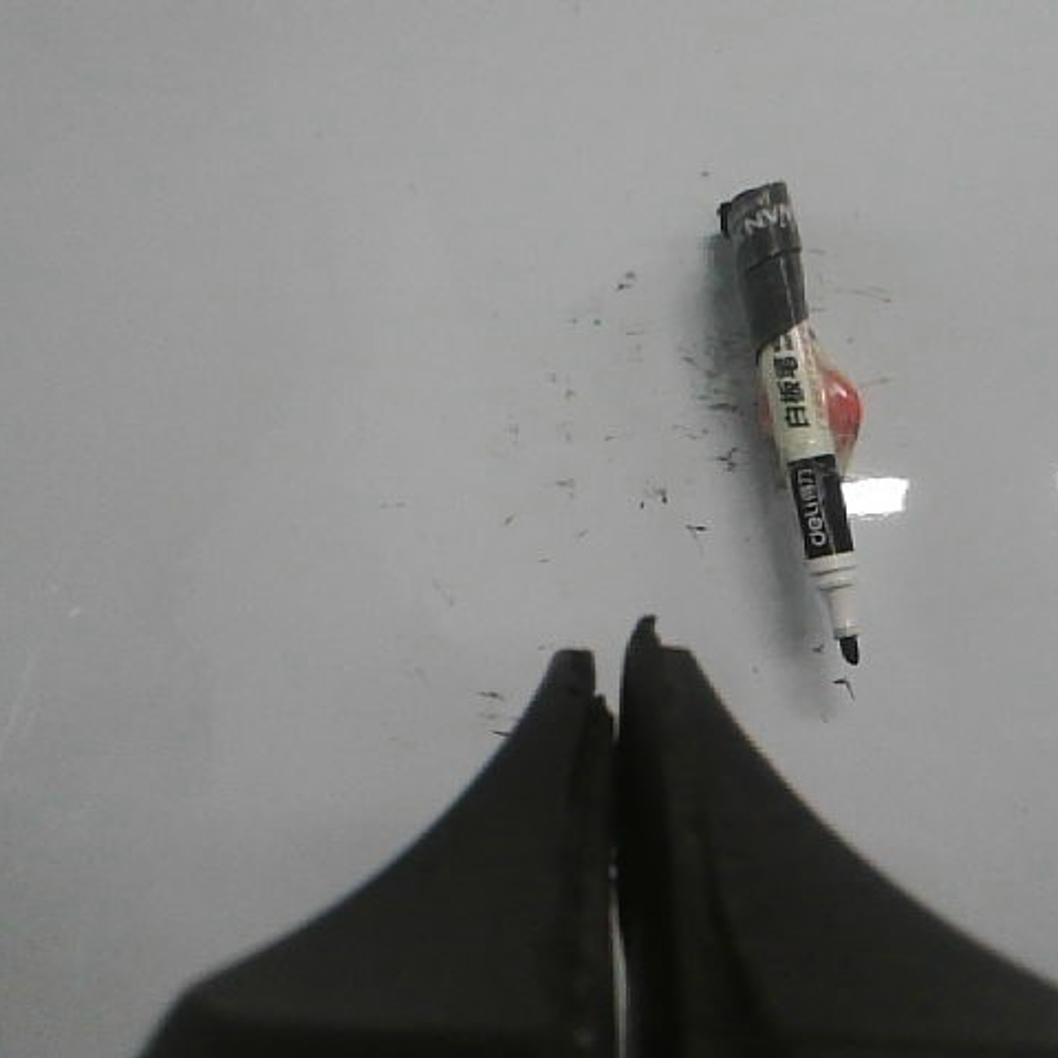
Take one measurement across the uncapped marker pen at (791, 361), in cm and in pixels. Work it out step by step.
Actual size ≈ 12.9 cm
Endpoints: (750, 190), (857, 636)
Apparent size = √((857 - 750)² + (636 - 190)²) = 459 px
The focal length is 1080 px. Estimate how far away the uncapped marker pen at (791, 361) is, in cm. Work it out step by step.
Depth = focal length · actual size / apparent size = 1080 · 12.9 / 459 = 30.4 cm
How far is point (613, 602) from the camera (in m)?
0.327
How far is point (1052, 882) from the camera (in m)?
0.307
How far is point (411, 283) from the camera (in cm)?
34.4
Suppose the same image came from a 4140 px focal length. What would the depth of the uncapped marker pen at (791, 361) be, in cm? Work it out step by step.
Depth = focal length · actual size / apparent size = 4140 · 12.9 / 459 = 116.4 cm
